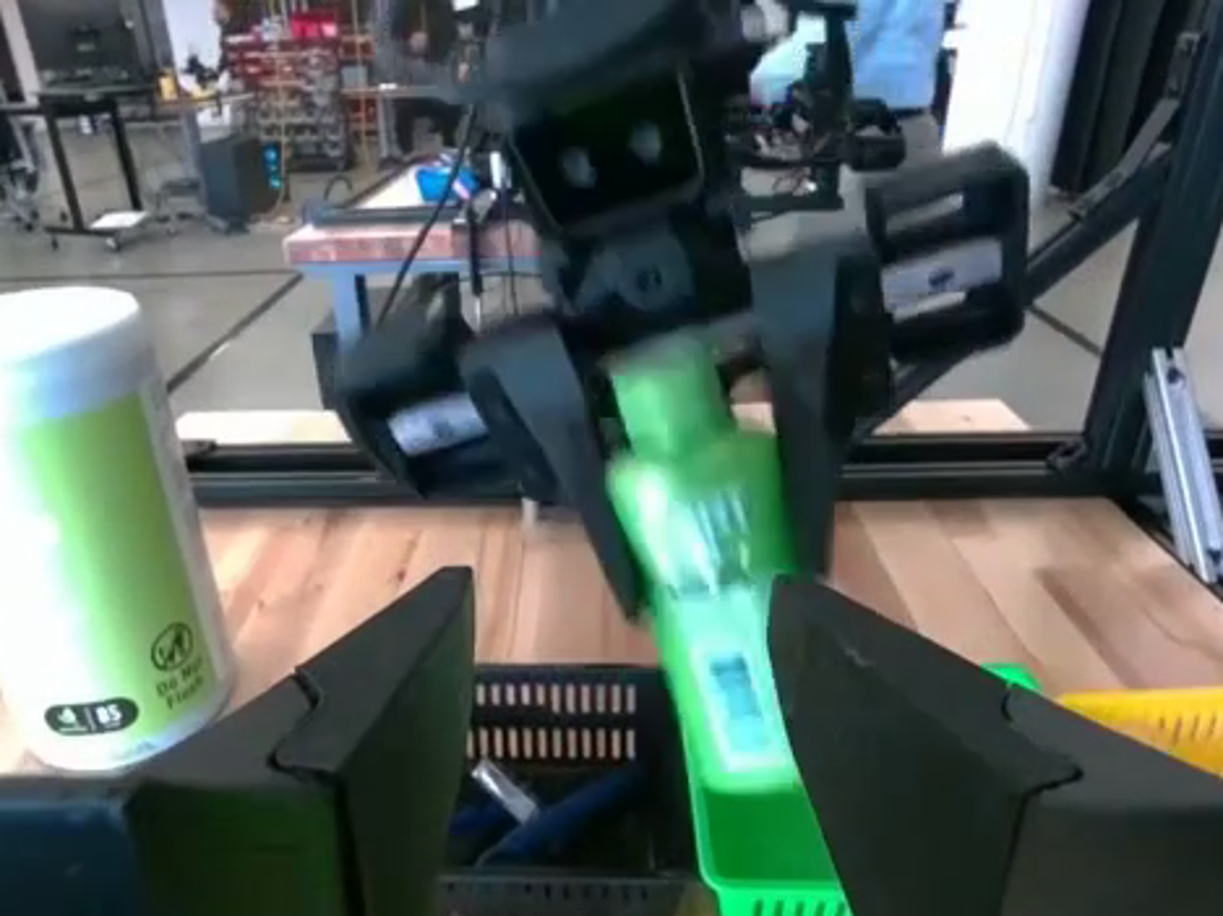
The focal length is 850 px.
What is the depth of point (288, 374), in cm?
329.3
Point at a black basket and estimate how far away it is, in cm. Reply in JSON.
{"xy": [574, 721], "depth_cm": 39.2}
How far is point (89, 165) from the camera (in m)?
5.238
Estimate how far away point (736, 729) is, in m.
0.181
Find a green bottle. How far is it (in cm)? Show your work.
Position in the image: (694, 473)
Opposite edges: (645, 574), (792, 553)
Size in pixels = √((792 - 645)² + (574 - 553)²) = 148 px
True size ≈ 3.1 cm
Distance from the camera = focal length × true size / size in pixels = 850 × 3.1 / 148 = 17.8 cm
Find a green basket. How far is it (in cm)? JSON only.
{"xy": [741, 865], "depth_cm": 29.2}
